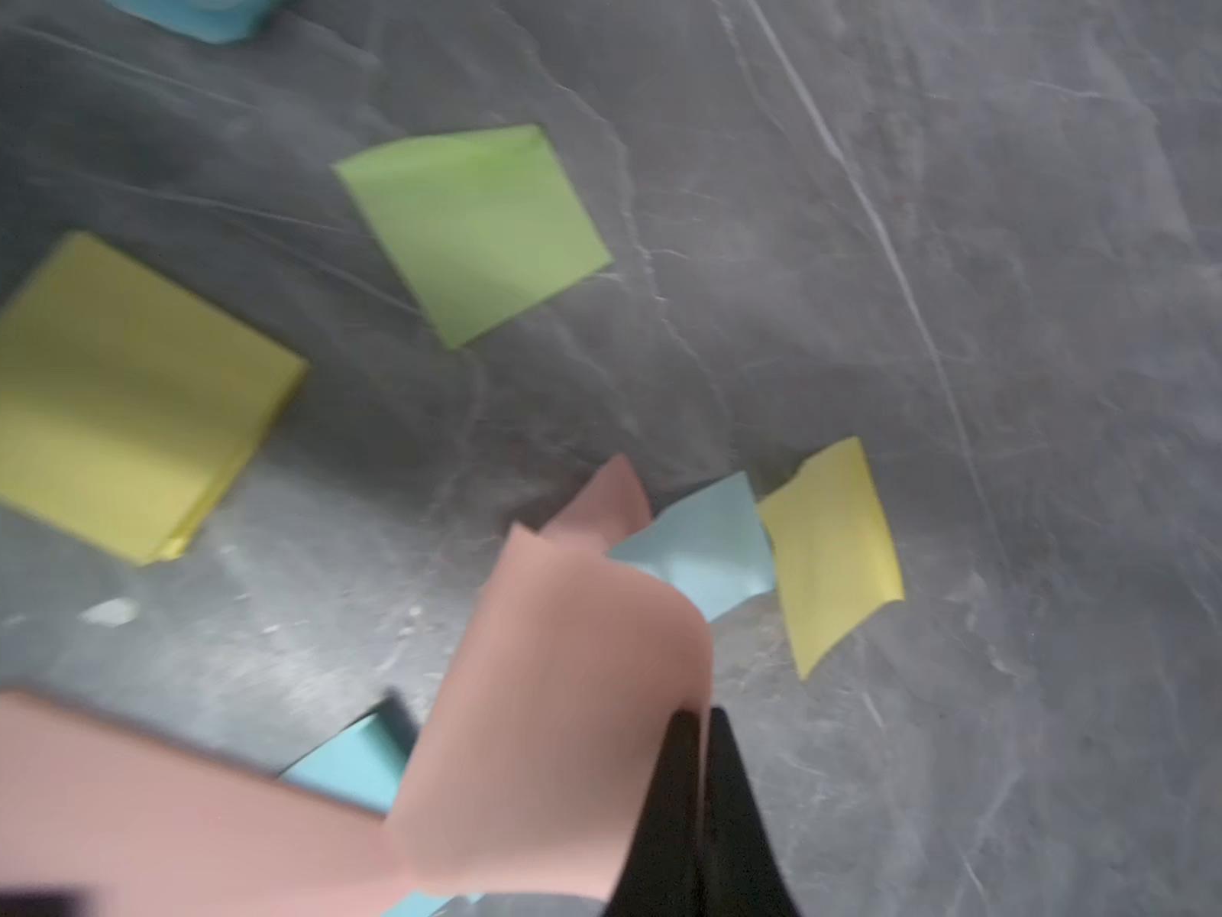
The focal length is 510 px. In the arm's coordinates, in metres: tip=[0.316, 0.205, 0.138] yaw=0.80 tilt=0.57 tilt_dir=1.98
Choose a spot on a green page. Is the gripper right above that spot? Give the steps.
Green page: at (470, 205)
Spot straight below the gripper: (616, 593)
Error right in the image ≈ -0.062 m
Error up in the image ≈ 0.147 m
Image right, in the arm's axes = (cos(yaw), sin(yaw)) = (cos(0.80), sin(0.80)) = (0.697, 0.717)
Image up, in the arm's axes = (-sin(yaw), cos(yaw)) = (-0.717, 0.697)
Move = error right · image right + error up · image up = -0.062 · (0.697, 0.717) + 0.147 · (-0.717, 0.697) = (-0.149, 0.058) m
Target = tip + move = (0.316, 0.205) + (-0.149, 0.058) = (0.167, 0.263) m
Distance to move = √((-0.149)² + 0.058²) = 0.160 m
Lined up (within 0.02 m)? 0.160 ≥ 0.02, so no
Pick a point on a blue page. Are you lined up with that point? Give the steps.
Blue page: at (704, 549)
Spot straight below the gripper: (616, 593)
Error right in the image ≈ 0.038 m
Error up in the image ≈ 0.017 m
Image right, in the arm's axes = (cos(yaw), sin(yaw)) = (cos(0.80), sin(0.80)) = (0.697, 0.717)
Image up, in the arm's axes = (-sin(yaw), cos(yaw)) = (-0.717, 0.697)
Move = error right · image right + error up · image up = 0.038 · (0.697, 0.717) + 0.017 · (-0.717, 0.697) = (0.014, 0.039) m
Target = tip + move = (0.316, 0.205) + (0.014, 0.039) = (0.330, 0.244) m
Distance to move = √(0.014² + 0.039²) = 0.041 m
Lined up (within 0.02 m)? 0.041 ≥ 0.02, so no
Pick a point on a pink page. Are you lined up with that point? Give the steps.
Pink page: at (150, 810)
Spot straight below the gripper: (616, 593)
Error right in the image ≈ -0.159 m
Error up in the image ≈ -0.061 m
Image right, in the arm's axes = (cos(yaw), sin(yaw)) = (cos(0.80), sin(0.80)) = (0.697, 0.717)
Image up, in the arm's axes = (-sin(yaw), cos(yaw)) = (-0.717, 0.697)
Move = error right · image right + error up · image up = -0.159 · (0.697, 0.717) + (-0.061) · (-0.717, 0.697) = (-0.067, -0.157) m
Target = tip + move = (0.316, 0.205) + (-0.067, -0.157) = (0.249, 0.048) m
Distance to move = √((-0.067)² + (-0.157)²) = 0.171 m
Lined up (within 0.02 m)? 0.171 ≥ 0.02, so no
